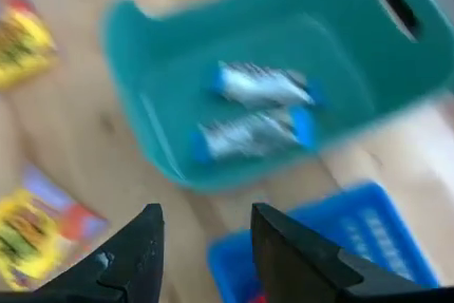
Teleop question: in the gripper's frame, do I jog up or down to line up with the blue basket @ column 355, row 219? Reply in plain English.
It's down in the gripper's frame.
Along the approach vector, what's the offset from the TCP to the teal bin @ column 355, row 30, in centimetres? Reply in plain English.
About 19.8cm along the axis.
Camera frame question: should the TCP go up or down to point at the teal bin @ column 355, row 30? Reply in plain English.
In the picture, up.
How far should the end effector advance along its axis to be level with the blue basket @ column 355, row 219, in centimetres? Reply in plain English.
Roughly 10.7cm ahead of the tips.
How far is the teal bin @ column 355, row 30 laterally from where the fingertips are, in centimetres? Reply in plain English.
12.6cm to the right, roughly.
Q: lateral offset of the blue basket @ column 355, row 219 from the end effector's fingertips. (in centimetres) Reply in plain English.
I'd say 10.4cm to the right.
